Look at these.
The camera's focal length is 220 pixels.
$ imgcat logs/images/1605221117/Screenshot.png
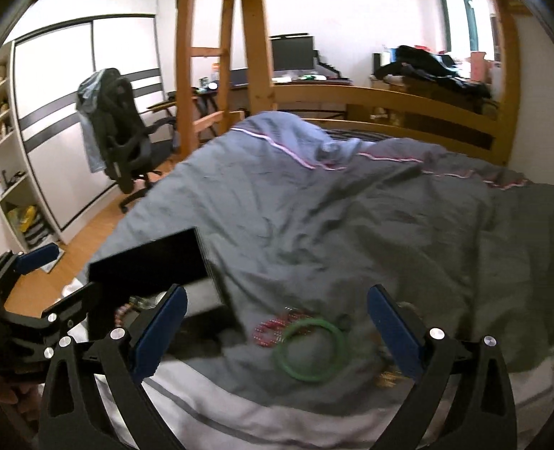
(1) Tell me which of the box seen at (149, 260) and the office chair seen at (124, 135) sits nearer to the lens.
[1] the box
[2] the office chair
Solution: 1
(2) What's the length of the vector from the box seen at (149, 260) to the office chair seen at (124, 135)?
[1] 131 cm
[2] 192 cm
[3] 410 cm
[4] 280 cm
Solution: 1
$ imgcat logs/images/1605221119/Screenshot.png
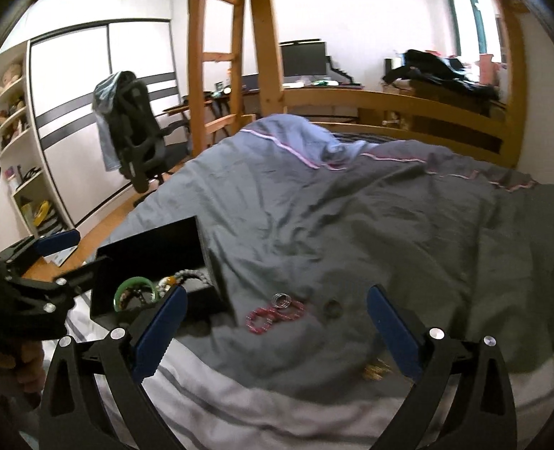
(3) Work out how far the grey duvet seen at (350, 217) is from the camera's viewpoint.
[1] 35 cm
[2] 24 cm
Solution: 1
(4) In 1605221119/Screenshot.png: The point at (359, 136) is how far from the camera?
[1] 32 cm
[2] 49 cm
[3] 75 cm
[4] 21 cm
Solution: 3
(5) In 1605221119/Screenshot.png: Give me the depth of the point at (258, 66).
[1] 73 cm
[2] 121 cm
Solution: 1
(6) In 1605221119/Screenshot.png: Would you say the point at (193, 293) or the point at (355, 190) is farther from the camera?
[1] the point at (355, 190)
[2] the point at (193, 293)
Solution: 1
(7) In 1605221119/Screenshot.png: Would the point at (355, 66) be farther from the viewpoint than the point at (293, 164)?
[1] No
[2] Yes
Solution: 2
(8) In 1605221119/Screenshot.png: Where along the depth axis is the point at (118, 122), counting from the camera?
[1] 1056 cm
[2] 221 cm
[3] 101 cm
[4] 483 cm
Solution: 3
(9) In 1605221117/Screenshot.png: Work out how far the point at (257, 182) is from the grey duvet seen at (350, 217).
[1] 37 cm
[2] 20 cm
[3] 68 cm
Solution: 2
